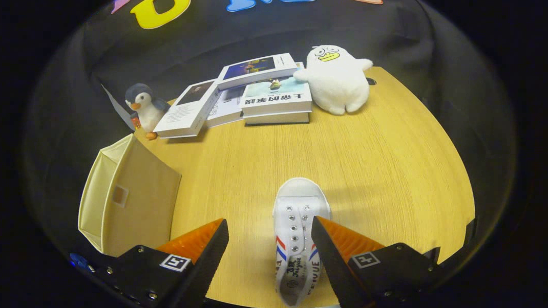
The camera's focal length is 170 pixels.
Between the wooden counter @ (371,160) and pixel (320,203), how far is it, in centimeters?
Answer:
~15.9 centimeters
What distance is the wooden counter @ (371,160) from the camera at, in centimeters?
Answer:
~30.0 centimeters
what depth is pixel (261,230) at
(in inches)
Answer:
~10.7 inches
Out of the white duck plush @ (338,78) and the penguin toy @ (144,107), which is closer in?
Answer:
the white duck plush
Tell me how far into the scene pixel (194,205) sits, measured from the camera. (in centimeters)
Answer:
~32.8 centimeters
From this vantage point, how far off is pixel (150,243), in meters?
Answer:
~0.214 meters
